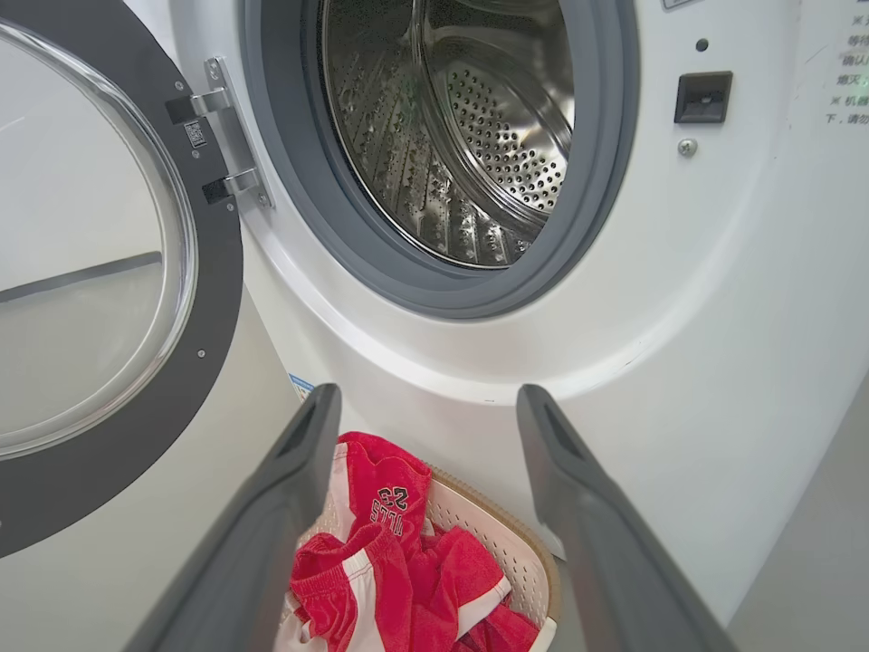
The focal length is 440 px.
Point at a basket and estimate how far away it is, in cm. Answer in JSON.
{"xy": [462, 508], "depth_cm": 46.6}
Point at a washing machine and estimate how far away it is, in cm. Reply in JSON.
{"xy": [208, 205], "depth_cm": 43.7}
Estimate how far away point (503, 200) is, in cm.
67.1
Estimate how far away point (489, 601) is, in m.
0.429
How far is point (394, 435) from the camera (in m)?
0.569
